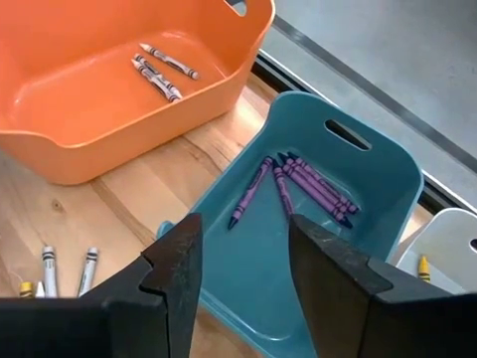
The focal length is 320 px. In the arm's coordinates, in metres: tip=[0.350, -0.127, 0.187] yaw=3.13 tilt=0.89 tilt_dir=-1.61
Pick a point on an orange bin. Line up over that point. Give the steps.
Orange bin: at (41, 85)
Spot straight below the gripper: (228, 312)
Offset right in the picture ≈ -0.215 m
Offset up in the picture ≈ 0.241 m
Picture right, in the arm's axes = (cos(yaw), sin(yaw)) = (cos(3.13), sin(3.13)) = (-1.000, 0.012)
Picture up, in the arm's axes = (-sin(yaw), cos(yaw)) = (-0.012, -1.000)
Move = offset right × picture right + offset up × picture up = -0.215 × (-1.000, 0.012) + 0.241 × (-0.012, -1.000) = (0.212, -0.244) m
Goal = tip + move = (0.350, -0.127) + (0.212, -0.244) = (0.562, -0.371) m
Distance to move = √(0.212² + (-0.244)²) = 0.323 m
Lined up already (within 0.02 m)? 0.323 ≥ 0.02, so no
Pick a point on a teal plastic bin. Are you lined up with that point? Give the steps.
Teal plastic bin: at (248, 294)
Spot straight below the gripper: (228, 312)
Offset right in the picture ≈ 0.018 m
Offset up in the picture ≈ 0.014 m
Picture right, in the arm's axes = (cos(yaw), sin(yaw)) = (cos(3.13), sin(3.13)) = (-1.000, 0.012)
Picture up, in the arm's axes = (-sin(yaw), cos(yaw)) = (-0.012, -1.000)
Move = offset right × picture right + offset up × picture up = 0.018 × (-1.000, 0.012) + 0.014 × (-0.012, -1.000) = (-0.018, -0.014) m
Goal = tip + move = (0.350, -0.127) + (-0.018, -0.014) = (0.332, -0.141) m
Distance to move = √((-0.018)² + (-0.014)²) = 0.023 m
Lined up (within 0.02 m)? 0.023 ≥ 0.02, so no
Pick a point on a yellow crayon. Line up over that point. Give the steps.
Yellow crayon: at (423, 265)
Spot straight below the gripper: (228, 312)
Offset right in the picture ≈ 0.182 m
Offset up in the picture ≈ 0.040 m
Picture right, in the arm's axes = (cos(yaw), sin(yaw)) = (cos(3.13), sin(3.13)) = (-1.000, 0.012)
Picture up, in the arm's axes = (-sin(yaw), cos(yaw)) = (-0.012, -1.000)
Move = offset right × picture right + offset up × picture up = 0.182 × (-1.000, 0.012) + 0.040 × (-0.012, -1.000) = (-0.182, -0.038) m
Goal = tip + move = (0.350, -0.127) + (-0.182, -0.038) = (0.168, -0.165) m
Distance to move = √((-0.182)² + (-0.038)²) = 0.186 m
Lined up already (within 0.02 m)? 0.186 ≥ 0.02, so no
